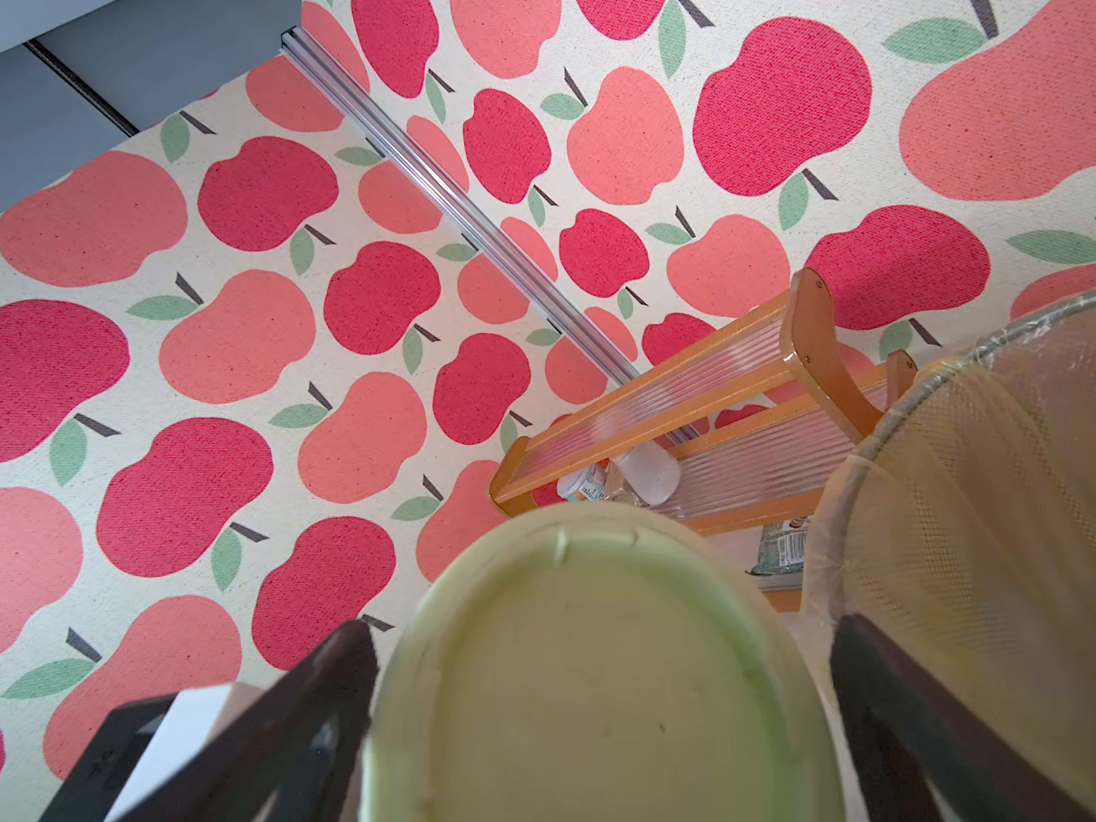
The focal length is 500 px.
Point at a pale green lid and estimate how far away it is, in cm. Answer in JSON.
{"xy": [598, 689], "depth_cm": 9.0}
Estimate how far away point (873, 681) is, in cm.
8.2
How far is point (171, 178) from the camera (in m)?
0.68
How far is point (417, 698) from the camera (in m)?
0.08
